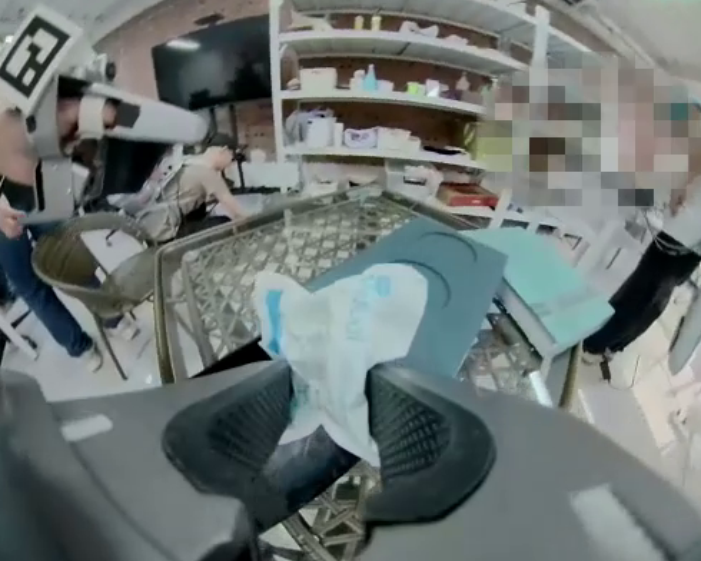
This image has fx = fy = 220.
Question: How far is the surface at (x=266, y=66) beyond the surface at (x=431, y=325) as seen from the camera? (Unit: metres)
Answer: Approx. 0.92 meters

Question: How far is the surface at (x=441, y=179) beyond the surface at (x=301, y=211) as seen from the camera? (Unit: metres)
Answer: Approx. 0.94 meters

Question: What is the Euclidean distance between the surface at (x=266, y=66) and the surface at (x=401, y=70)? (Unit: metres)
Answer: Approx. 1.18 meters

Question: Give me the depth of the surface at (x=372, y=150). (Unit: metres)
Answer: Approx. 1.47 meters

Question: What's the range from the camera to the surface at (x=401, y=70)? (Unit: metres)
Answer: Approx. 1.41 meters

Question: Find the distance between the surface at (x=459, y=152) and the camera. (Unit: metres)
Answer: Approx. 1.54 meters

